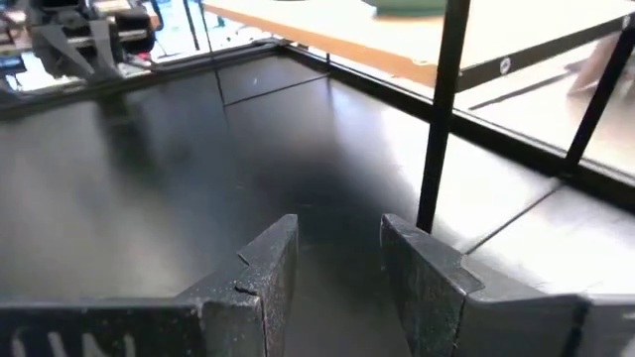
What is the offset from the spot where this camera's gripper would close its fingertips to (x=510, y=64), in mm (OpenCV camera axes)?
(87, -76, 52)

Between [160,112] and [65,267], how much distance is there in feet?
1.036

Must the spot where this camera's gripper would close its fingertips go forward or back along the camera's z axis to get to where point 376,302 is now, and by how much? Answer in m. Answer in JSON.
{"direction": "forward", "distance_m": 0.099}

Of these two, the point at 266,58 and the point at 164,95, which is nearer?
the point at 164,95

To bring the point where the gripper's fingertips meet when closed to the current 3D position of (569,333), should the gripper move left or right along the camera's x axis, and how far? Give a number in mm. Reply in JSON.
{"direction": "right", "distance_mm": 21}

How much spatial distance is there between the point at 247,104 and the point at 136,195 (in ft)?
0.791

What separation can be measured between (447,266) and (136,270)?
0.246m

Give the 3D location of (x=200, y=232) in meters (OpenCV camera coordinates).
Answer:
(-0.098, 0.046, 0.274)

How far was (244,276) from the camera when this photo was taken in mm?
65

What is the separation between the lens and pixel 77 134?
0.465m

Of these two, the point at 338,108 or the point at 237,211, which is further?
the point at 338,108

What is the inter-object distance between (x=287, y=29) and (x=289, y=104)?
250 mm

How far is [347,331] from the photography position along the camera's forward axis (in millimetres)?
193

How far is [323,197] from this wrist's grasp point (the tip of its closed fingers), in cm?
19.3

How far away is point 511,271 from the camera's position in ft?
0.722

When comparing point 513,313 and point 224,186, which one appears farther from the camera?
point 224,186

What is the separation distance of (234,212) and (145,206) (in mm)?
92

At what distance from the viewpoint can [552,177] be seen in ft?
0.999

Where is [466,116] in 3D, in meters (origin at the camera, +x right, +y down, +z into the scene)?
(0.186, -0.076, 0.396)

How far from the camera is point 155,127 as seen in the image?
0.463 metres

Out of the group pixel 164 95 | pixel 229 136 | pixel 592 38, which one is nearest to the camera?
pixel 592 38

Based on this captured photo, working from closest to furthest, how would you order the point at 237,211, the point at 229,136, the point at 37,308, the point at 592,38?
1. the point at 37,308
2. the point at 592,38
3. the point at 237,211
4. the point at 229,136

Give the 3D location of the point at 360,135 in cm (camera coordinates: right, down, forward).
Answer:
(5.5, -5.3, 39.8)

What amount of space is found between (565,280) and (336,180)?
0.632 feet

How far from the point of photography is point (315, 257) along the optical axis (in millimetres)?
243

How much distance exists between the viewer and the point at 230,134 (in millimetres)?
426

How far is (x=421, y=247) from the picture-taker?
0.080m
